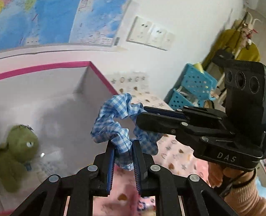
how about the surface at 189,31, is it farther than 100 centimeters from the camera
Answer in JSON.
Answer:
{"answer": false}
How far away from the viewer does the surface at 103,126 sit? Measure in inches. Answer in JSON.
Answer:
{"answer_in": 4.5}
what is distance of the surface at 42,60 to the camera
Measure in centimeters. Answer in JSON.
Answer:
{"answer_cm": 22.6}
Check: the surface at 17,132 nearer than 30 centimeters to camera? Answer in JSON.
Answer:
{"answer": true}
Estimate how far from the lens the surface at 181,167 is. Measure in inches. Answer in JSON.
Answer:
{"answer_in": 12.3}
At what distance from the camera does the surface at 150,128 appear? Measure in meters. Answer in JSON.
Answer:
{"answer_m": 0.132}
